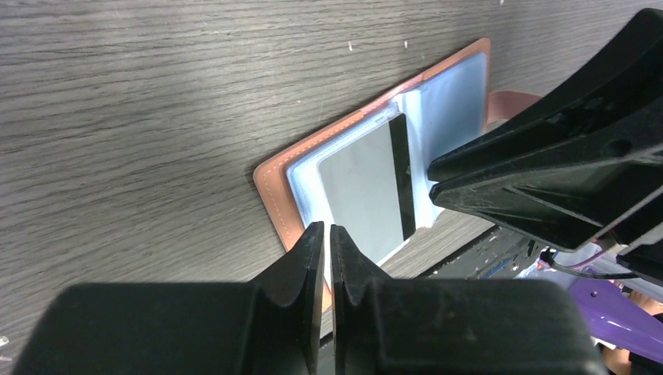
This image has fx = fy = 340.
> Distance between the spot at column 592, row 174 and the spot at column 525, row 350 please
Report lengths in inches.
approx. 6.5 in
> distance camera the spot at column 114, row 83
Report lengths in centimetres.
approx. 10.0 cm
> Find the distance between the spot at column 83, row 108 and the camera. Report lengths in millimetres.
approx. 98 mm
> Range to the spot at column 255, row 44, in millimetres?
approx. 120 mm
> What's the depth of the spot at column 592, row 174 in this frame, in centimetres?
approx. 15.7 cm
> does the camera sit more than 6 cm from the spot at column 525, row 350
no
